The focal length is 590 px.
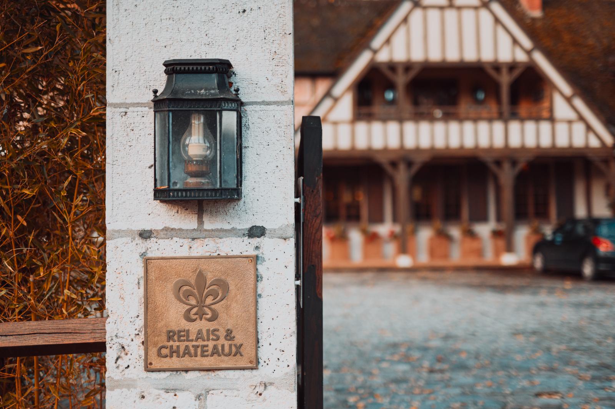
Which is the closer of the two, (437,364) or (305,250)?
(305,250)

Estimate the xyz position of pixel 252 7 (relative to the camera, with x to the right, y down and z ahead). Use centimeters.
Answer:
(-21, -76, 228)

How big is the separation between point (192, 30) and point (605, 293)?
10.7 m

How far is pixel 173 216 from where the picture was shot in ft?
7.38

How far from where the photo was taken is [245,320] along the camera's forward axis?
224cm

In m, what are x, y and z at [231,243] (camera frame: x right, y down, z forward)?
(-0.29, 0.15, 2.25)

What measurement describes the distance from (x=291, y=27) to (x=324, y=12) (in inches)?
697

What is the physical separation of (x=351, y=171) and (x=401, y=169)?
89.3 inches

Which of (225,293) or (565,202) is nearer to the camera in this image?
(225,293)

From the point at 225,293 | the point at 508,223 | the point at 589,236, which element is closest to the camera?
the point at 225,293

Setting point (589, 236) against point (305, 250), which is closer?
point (305, 250)

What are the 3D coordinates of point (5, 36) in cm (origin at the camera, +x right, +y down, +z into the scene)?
(-130, -72, 254)

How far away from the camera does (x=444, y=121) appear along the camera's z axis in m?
16.3

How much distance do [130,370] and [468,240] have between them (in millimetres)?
15964

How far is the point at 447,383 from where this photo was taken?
5.12 metres

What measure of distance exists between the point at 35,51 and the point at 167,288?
1201 millimetres

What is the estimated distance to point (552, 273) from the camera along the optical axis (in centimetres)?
1474

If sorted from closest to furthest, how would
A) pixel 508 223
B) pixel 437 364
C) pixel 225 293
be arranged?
pixel 225 293 → pixel 437 364 → pixel 508 223

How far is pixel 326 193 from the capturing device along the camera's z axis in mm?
18125

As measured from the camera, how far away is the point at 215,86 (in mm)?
2154

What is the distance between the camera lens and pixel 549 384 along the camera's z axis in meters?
5.04

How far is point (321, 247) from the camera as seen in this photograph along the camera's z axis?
2406 millimetres

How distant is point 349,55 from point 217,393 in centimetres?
1607
